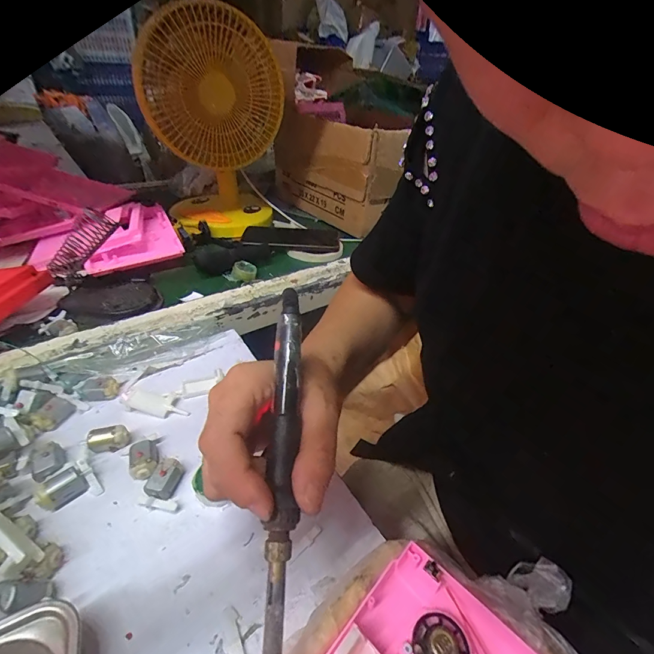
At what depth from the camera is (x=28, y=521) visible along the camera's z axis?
0.246 metres

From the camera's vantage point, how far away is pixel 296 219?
705mm

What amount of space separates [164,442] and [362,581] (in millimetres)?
200

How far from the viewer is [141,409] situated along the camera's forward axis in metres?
0.332

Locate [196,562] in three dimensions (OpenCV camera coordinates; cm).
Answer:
(-8.7, 15.7, 24.2)

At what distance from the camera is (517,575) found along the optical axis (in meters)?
0.228

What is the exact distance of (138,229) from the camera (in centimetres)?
53.4

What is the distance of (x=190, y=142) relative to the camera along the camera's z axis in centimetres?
54.7

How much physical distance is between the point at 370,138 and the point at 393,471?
1.587 feet

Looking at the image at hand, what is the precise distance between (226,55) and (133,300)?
383 mm

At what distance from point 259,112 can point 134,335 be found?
0.412 m

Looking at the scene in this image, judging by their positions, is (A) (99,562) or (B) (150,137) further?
(B) (150,137)

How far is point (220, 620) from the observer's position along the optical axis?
219mm

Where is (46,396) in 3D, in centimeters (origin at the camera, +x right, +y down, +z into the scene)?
(-25.2, 6.2, 32.3)

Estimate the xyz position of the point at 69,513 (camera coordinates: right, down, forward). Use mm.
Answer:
(-188, 136, 265)

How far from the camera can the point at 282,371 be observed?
207mm

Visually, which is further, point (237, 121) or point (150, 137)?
point (150, 137)

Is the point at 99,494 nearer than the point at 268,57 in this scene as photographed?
Yes

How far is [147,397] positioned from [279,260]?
31.6 centimetres

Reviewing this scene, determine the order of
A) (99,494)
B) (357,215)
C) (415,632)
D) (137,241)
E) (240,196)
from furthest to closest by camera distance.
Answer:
(240,196) → (357,215) → (137,241) → (99,494) → (415,632)

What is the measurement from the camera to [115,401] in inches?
13.45

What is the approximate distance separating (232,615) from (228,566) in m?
0.027

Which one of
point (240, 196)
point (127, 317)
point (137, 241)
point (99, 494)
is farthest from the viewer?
point (240, 196)
